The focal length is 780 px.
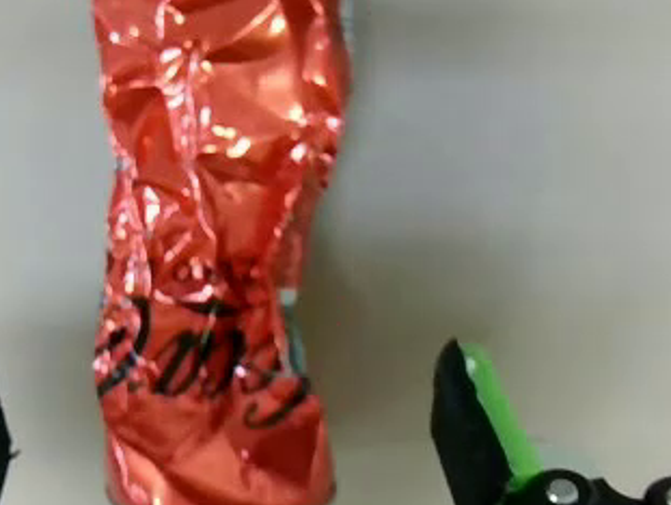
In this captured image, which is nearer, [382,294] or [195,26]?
[195,26]

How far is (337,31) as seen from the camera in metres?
0.152

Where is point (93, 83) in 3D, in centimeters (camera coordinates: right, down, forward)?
(-5.9, -4.2, 18.6)

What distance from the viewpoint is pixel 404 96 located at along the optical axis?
0.186 meters

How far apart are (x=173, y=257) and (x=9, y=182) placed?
67 millimetres

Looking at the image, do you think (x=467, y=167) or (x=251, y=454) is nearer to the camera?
(x=251, y=454)

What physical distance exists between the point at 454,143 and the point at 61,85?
0.098 meters

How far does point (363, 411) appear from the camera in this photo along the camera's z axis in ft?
0.640

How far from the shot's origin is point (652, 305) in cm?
19.2

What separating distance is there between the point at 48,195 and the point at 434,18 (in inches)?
4.15

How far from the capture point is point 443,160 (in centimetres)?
18.8

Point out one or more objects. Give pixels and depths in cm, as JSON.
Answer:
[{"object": "crushed red soda can", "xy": [218, 221], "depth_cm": 14.9}]

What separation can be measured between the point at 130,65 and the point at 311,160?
0.131 ft

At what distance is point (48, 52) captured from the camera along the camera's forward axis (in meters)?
0.185

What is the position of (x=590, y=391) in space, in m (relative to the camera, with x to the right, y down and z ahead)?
(0.066, 0.036, 0.195)

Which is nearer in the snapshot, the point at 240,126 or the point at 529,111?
the point at 240,126

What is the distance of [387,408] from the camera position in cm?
19.5

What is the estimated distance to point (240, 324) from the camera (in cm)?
15.1
